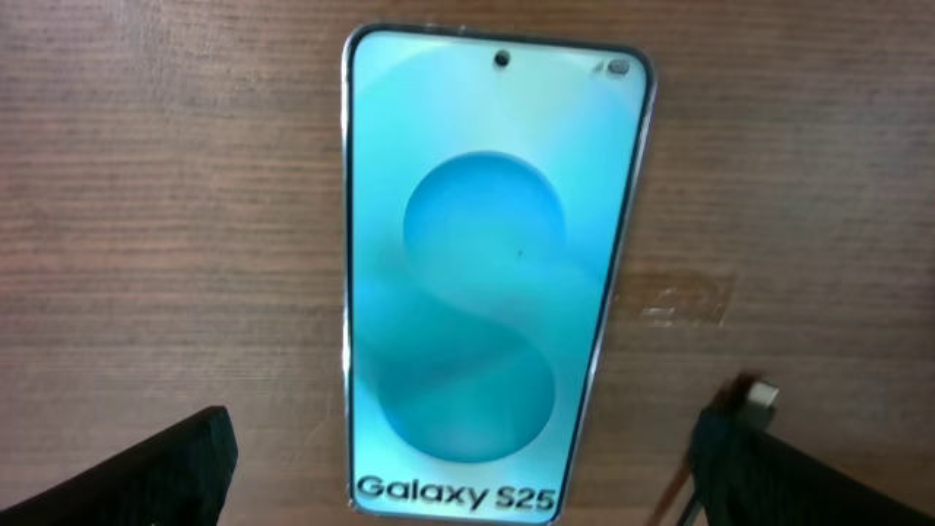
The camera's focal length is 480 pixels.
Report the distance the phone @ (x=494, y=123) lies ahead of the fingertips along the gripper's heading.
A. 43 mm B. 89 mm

A. 43 mm

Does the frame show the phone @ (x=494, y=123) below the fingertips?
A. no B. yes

A. no

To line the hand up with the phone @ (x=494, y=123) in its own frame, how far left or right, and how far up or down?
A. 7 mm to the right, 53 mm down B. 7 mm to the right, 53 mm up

B. 7 mm to the right, 53 mm up

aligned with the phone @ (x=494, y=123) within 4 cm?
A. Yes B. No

B. No

